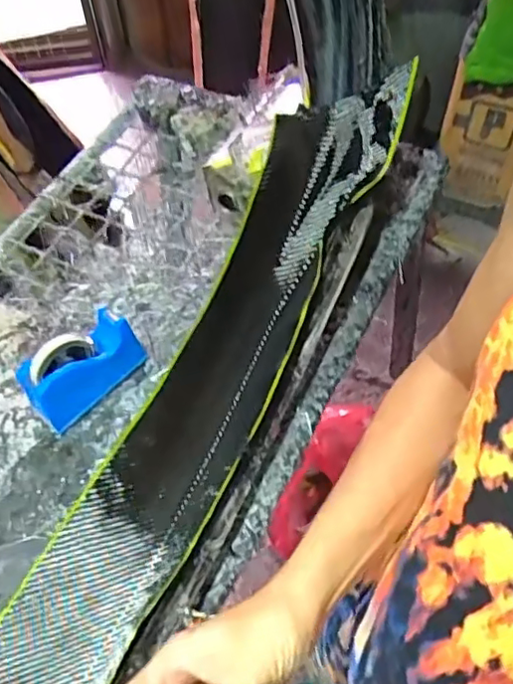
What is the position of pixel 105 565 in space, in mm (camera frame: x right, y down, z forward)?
(-161, 239, 648)

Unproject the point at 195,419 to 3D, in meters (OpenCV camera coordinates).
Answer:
(-0.076, 0.096, 0.752)

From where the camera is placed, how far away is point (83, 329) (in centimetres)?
93.1

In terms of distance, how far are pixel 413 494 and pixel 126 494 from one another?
0.36 m

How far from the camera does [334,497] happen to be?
0.43 metres

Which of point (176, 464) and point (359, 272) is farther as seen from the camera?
point (359, 272)

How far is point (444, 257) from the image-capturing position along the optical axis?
2.08 m

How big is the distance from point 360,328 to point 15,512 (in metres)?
0.52

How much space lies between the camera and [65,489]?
30.48 inches

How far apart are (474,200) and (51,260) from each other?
154.7 cm

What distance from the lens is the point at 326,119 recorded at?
2.815 ft

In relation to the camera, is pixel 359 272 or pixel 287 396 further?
pixel 359 272

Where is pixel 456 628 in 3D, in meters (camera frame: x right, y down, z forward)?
(0.108, 0.154, 0.325)

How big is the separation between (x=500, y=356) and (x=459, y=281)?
1.88m

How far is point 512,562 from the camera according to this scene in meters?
0.28

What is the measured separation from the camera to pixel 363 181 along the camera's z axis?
0.85 meters

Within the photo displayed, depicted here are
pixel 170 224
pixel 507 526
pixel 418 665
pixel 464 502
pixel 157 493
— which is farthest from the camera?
pixel 170 224

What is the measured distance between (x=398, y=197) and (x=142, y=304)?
0.46 m

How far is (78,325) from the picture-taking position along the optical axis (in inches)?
36.70

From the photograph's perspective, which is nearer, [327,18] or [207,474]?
[207,474]

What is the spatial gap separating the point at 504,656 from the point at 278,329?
56.3 cm

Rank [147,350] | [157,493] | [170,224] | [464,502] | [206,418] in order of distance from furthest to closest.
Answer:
[170,224] → [147,350] → [206,418] → [157,493] → [464,502]

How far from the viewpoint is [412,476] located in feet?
1.41
